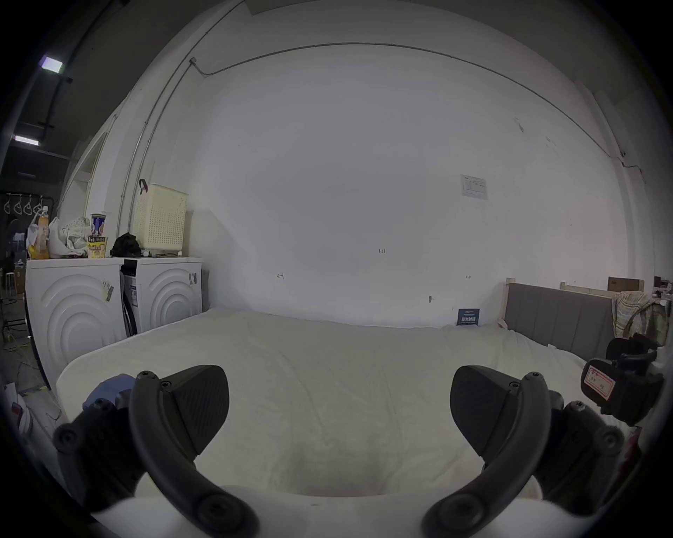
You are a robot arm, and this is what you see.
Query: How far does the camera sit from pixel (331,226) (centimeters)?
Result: 124.0 centimeters.
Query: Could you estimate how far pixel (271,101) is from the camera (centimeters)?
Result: 125.8 centimeters.
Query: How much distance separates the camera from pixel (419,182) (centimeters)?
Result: 117.1 centimeters.
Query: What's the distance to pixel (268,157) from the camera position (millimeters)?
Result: 1273 millimeters.
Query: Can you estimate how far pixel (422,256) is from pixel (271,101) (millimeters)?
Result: 1767 millimeters.
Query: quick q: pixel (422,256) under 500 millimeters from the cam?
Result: No.
